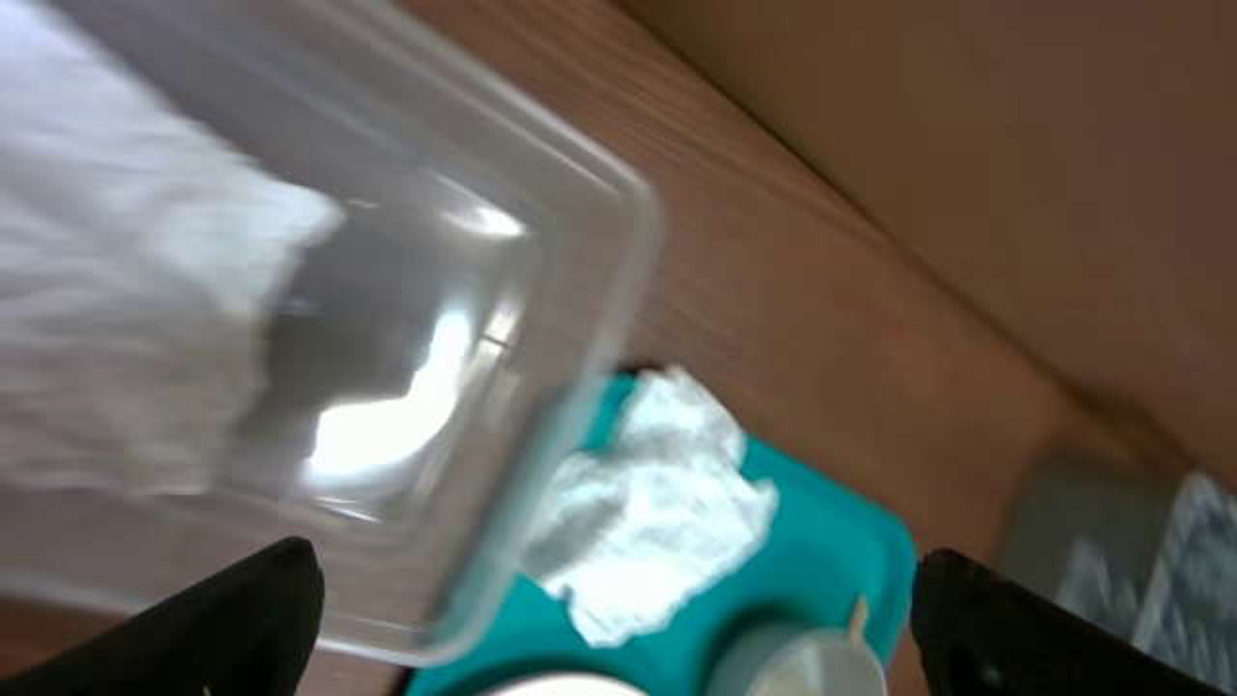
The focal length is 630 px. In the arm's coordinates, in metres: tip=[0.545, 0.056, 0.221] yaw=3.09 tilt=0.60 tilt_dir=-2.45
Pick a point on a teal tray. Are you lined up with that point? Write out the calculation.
Teal tray: at (835, 553)
Spot straight below the gripper: (406, 394)
Offset right in the picture ≈ 0.273 m
Offset up in the picture ≈ -0.123 m
Picture right, in the arm's axes = (cos(yaw), sin(yaw)) = (cos(3.09), sin(3.09)) = (-0.999, 0.052)
Picture up, in the arm's axes = (-sin(yaw), cos(yaw)) = (-0.052, -0.999)
Move = offset right × picture right + offset up × picture up = 0.273 × (-0.999, 0.052) + (-0.123) × (-0.052, -0.999) = (-0.266, 0.137) m
New position = tip + move = (0.545, 0.056) + (-0.266, 0.137) = (0.279, 0.193) m
Length of the move = √((-0.266)² + 0.137²) = 0.299 m
Lined up (within 0.02 m)? 0.299 ≥ 0.02, so no
